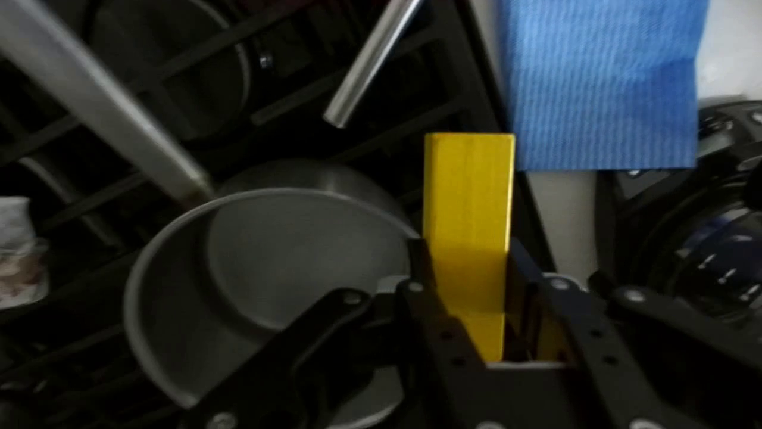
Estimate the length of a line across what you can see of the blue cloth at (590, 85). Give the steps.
Real span ≈ 14.2 cm
Endpoints: (505, 85), (695, 85)
Span in the image = 695 − 505 = 190 px
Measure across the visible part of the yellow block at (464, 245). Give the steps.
Real span ≈ 2.8 cm
Endpoints: (428, 244), (508, 248)
Span in the image = √((508 − 428)² + (248 − 244)²) = 80 px
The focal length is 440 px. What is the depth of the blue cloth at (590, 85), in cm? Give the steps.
Distance from the camera = focal length × real span ÷ span in the image = 440 × 14.2 ÷ 190 = 32.9 cm
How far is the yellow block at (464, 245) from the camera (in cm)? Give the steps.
Distance from the camera = focal length × real span ÷ span in the image = 440 × 2.8 ÷ 80 = 15.4 cm
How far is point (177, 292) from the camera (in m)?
0.29
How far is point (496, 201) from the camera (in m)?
0.15
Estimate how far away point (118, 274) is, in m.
0.35
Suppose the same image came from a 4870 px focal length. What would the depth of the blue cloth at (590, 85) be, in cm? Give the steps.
Distance from the camera = focal length × real span ÷ span in the image = 4870 × 14.2 ÷ 190 = 364.0 cm
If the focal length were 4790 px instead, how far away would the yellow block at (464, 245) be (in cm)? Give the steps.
Distance from the camera = focal length × real span ÷ span in the image = 4790 × 2.8 ÷ 80 = 167.7 cm
